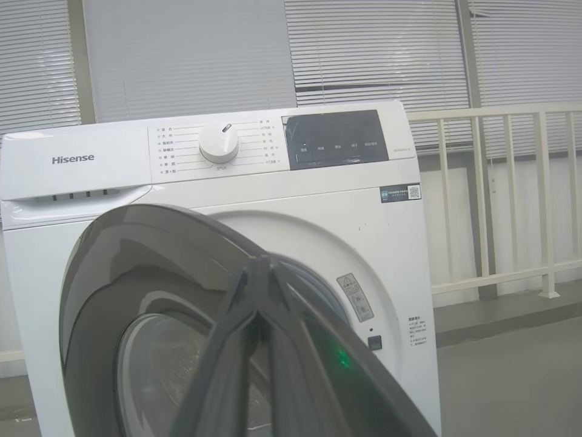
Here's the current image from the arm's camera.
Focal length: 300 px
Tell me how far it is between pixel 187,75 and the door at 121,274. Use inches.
around 41.4 inches

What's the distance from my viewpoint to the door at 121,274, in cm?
around 22.2 centimeters

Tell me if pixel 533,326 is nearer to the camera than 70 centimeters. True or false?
false

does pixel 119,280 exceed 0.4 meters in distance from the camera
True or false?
false

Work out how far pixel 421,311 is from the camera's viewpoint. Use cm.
around 47.9 centimeters

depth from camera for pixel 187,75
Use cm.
around 106.6 centimeters

